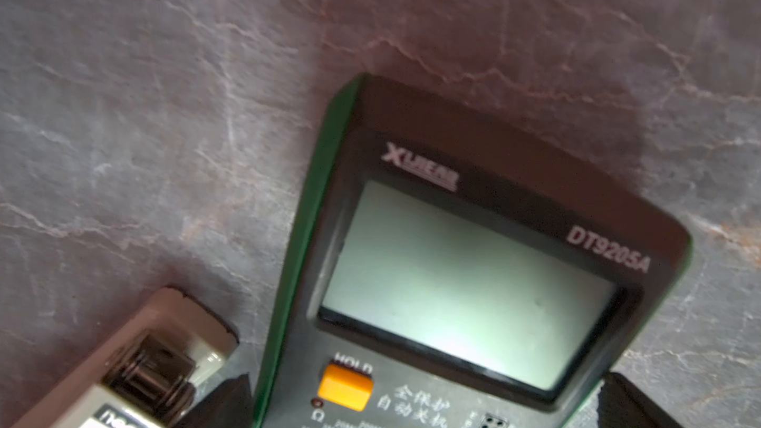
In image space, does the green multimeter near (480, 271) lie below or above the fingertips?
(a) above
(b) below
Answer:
(a)
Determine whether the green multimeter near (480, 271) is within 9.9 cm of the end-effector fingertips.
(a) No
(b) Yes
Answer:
(b)
